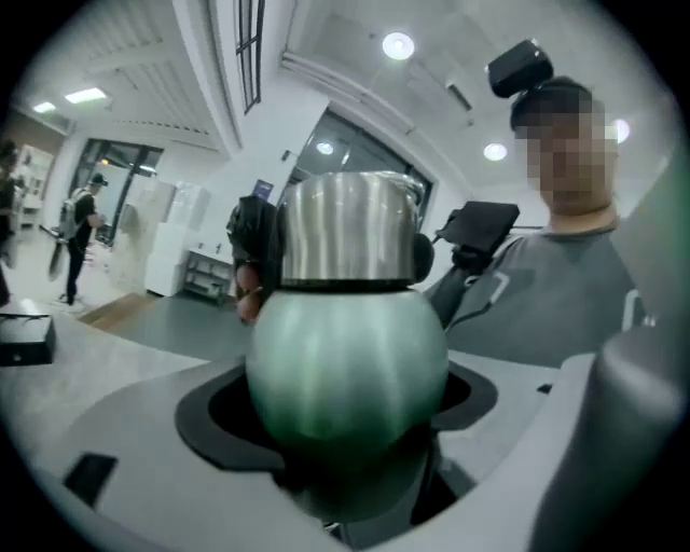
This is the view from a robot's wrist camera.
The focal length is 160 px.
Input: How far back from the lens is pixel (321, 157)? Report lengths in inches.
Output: ~121.0 in
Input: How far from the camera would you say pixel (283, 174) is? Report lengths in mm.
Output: ~2581 mm
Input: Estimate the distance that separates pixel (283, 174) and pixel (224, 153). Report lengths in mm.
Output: ~1079 mm
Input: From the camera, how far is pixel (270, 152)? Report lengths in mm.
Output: ~2397 mm
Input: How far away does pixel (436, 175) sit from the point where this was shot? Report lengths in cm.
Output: ~394.5 cm
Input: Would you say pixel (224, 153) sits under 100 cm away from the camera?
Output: No
